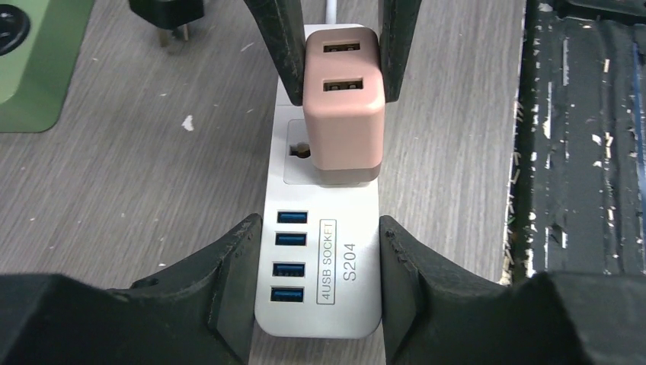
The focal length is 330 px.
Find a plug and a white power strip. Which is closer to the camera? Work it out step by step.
Plug: at (343, 99), depth ≈ 9.9 cm
White power strip: at (319, 277), depth ≈ 12.6 cm
Comparison: 9.9 < 12.6
Closer to the camera: plug
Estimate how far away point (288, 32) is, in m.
0.095
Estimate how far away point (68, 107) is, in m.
0.200
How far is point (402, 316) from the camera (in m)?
0.095
